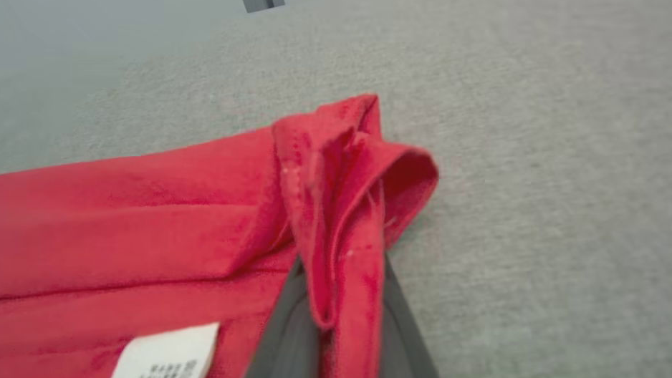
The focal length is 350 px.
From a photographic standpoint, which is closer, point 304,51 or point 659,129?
point 659,129

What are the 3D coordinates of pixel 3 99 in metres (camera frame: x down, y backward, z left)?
(-0.070, -0.270, 0.259)

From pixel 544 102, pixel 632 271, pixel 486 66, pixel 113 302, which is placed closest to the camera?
pixel 632 271

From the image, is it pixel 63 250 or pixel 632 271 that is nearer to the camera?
pixel 632 271

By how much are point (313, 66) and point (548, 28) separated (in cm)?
12.3

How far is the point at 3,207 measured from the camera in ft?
0.475

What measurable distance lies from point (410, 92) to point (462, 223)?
2.89 inches

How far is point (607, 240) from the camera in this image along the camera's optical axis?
0.097 m

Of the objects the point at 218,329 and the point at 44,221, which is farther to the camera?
the point at 44,221

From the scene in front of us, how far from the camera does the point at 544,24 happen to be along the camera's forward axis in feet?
0.589

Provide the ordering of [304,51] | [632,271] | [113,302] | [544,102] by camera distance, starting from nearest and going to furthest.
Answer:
1. [632,271]
2. [113,302]
3. [544,102]
4. [304,51]

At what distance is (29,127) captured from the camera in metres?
0.214

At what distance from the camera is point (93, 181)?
0.467 feet

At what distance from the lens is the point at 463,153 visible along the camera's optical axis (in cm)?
12.9

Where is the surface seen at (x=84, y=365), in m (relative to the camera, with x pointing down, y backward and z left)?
(0.053, -0.101, 0.075)

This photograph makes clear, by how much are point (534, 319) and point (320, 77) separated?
144 millimetres

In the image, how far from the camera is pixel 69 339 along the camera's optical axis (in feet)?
0.344

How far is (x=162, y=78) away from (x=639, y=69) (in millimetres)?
250

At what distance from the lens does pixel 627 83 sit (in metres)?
0.138

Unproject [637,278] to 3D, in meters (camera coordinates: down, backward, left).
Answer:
(0.024, -0.089, -0.082)

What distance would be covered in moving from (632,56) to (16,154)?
12.32 inches

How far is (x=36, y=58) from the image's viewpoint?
61.8cm

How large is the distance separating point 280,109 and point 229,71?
6.2 centimetres
